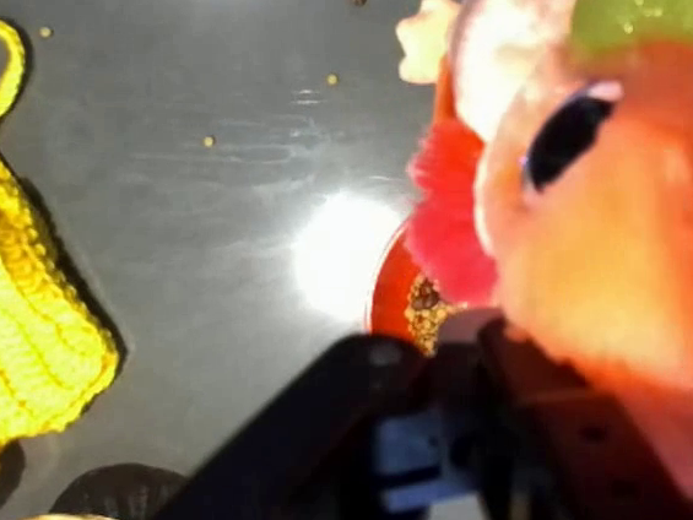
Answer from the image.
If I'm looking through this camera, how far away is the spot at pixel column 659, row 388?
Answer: 10.9 centimetres.
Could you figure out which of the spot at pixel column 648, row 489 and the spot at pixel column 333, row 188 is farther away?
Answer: The spot at pixel column 333, row 188.
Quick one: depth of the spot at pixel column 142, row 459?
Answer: 56.4 centimetres.
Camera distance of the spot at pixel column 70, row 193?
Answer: 55.2 centimetres.
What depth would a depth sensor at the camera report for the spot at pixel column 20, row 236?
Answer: 53.5 centimetres.
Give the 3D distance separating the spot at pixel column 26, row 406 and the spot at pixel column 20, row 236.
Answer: 9.8 centimetres.
